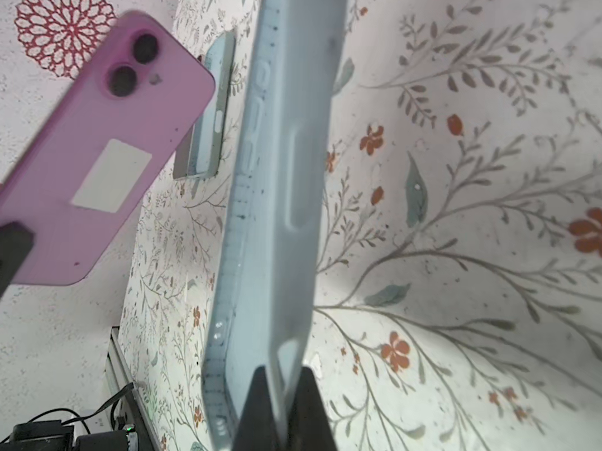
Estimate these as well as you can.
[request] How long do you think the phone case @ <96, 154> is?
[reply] around 0.122 m
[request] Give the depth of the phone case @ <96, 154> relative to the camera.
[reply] around 0.193 m
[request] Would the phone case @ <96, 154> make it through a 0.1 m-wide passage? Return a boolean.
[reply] true
